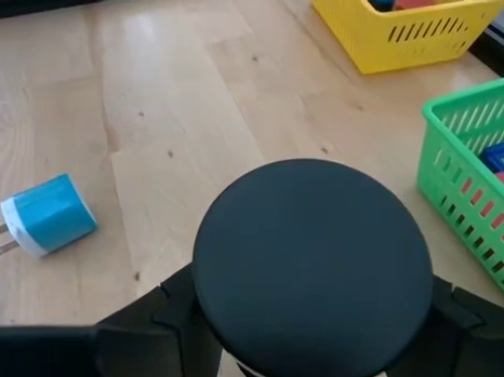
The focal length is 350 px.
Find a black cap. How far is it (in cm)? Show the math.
Location: (313, 257)
Opposite edges: (210, 324), (414, 222)
Size in pixels = √((414 − 210)² + (324 − 222)²) = 228 px
Physical size ≈ 4.3 cm
Distance = focal length × physical size / size in pixels = 350 × 4.3 / 228 = 6.6 cm
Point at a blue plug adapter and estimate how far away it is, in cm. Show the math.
Location: (45, 214)
Opposite edges: (18, 194), (48, 252)
Size in pixels = √((48 − 18)² + (252 − 194)²) = 65 px
Physical size ≈ 3.3 cm
Distance = focal length × physical size / size in pixels = 350 × 3.3 / 65 = 17.8 cm
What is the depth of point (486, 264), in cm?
17.8
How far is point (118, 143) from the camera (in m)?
0.235
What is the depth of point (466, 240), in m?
0.185
